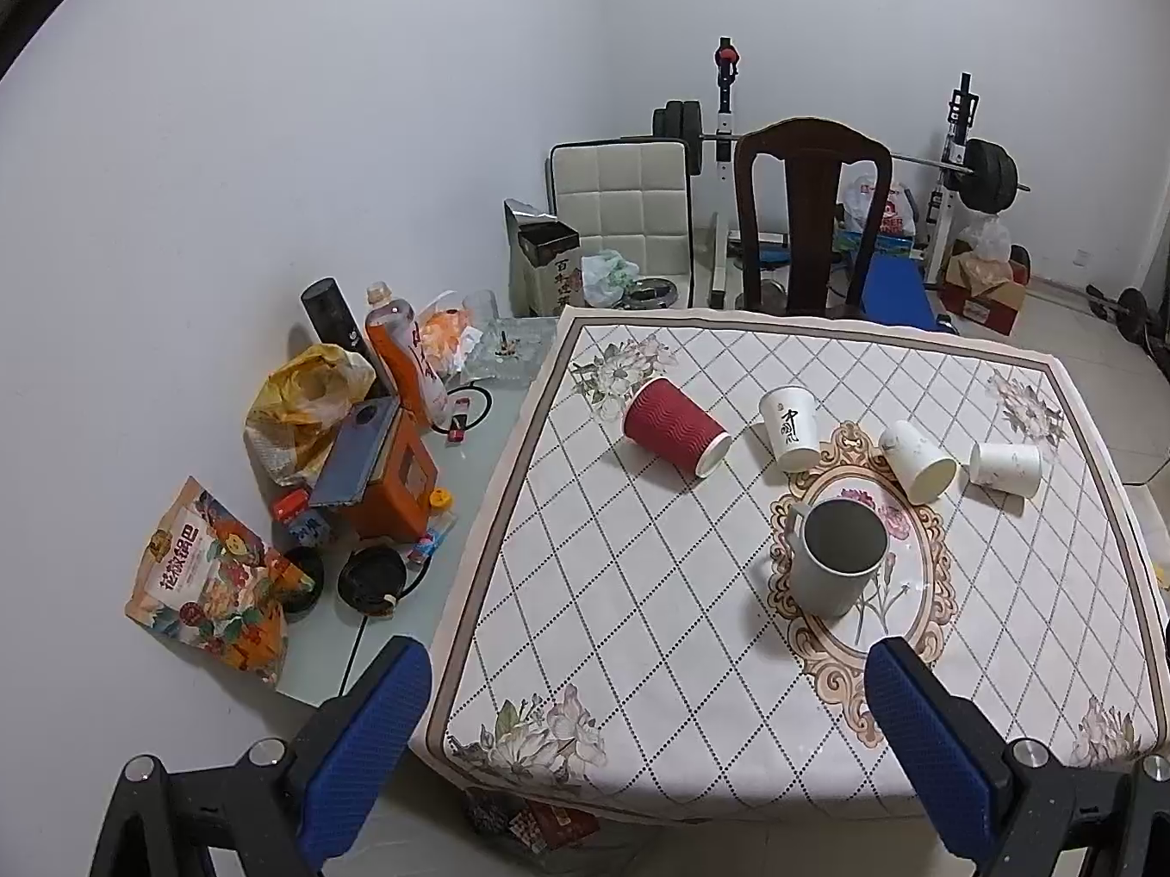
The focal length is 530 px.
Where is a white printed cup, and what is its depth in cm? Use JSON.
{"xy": [791, 408], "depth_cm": 60.3}
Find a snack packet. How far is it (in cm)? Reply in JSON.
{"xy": [211, 587], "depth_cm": 41.4}
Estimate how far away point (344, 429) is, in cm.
55.0
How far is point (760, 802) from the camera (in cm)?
40.9
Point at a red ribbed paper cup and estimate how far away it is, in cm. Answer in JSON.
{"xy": [662, 419], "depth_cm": 59.7}
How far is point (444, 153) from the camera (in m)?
0.811
